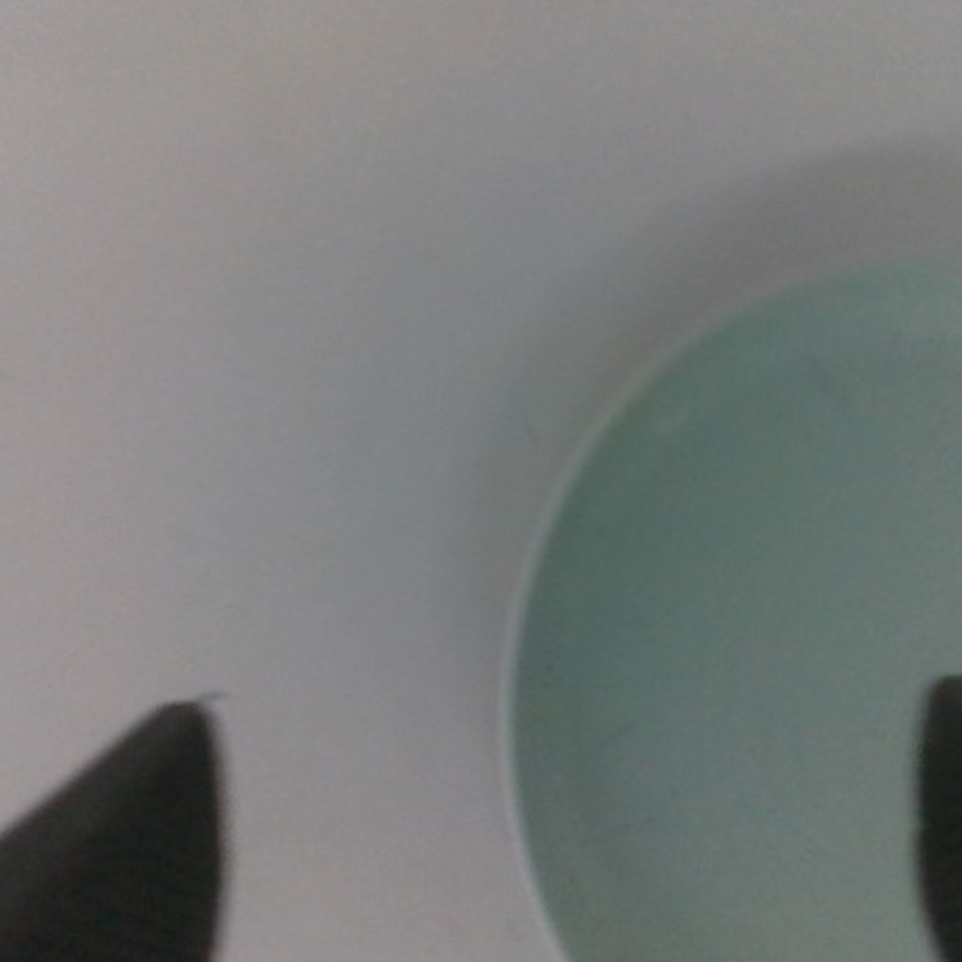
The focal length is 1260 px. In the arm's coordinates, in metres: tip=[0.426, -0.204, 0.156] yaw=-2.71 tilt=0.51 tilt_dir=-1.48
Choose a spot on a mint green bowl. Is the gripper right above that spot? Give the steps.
Mint green bowl: pixel (943, 475)
Where the gripper would land: (442, 679)
Error right in the picture ≈ 0.110 m
Error up in the picture ≈ 0.038 m
Picture right, in the arm's axes = (cos(yaw), sin(yaw)) = (cos(-2.71), sin(-2.71)) = (-0.908, -0.418)
Picture up, in the arm's axes = (-sin(yaw), cos(yaw)) = (0.418, -0.908)
Move = error right * picture right + error up * picture up = 0.110 * (-0.908, -0.418) + 0.038 * (0.418, -0.908) = (-0.084, -0.080) m
Goal = tip + move = (0.426, -0.204) + (-0.084, -0.080) = (0.342, -0.284) m
Distance to move = sqrt((-0.084)^2 + (-0.080)^2) = 0.116 m
Lined up (within 0.02 m)? 0.116 >= 0.02, so no
